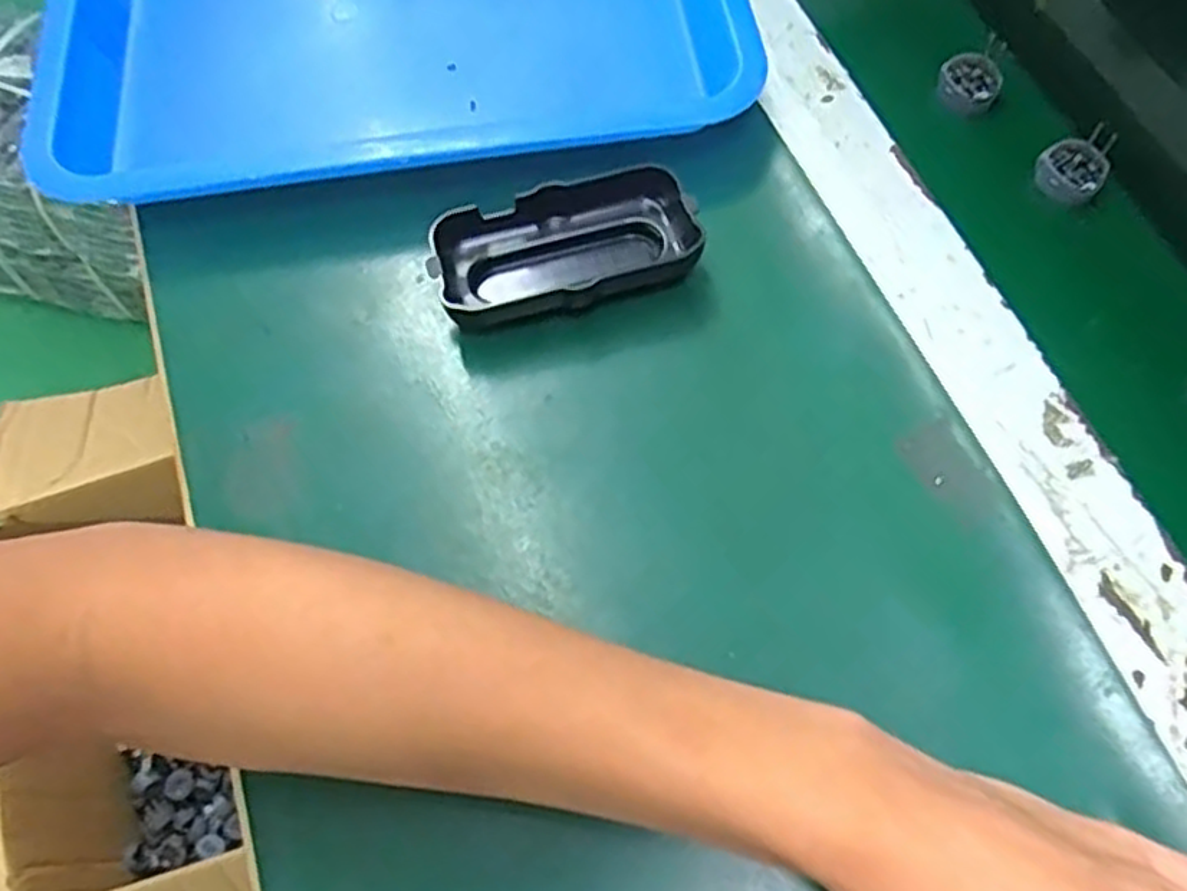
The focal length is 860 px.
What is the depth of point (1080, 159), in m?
0.385
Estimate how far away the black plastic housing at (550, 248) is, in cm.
36.9
